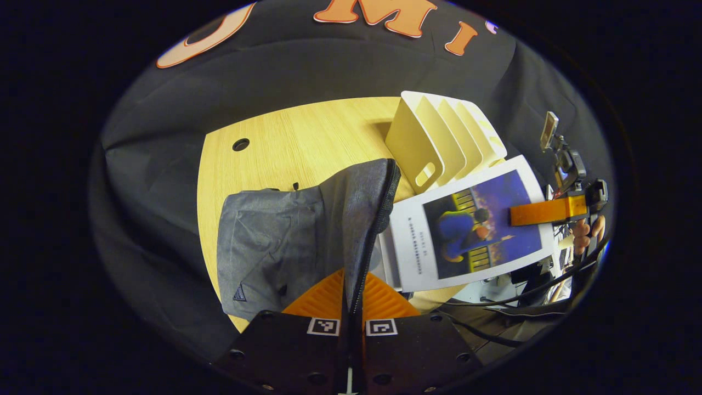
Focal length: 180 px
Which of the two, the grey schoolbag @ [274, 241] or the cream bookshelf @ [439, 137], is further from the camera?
Probably the cream bookshelf.

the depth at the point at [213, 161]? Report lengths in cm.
Close to 39.5 cm.

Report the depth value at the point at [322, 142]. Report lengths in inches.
It's 18.5 in away.

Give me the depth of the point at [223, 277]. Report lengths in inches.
The depth is 9.5 in.

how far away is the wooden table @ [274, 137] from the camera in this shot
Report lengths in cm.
Roughly 45.9 cm.

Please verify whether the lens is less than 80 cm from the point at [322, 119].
Yes

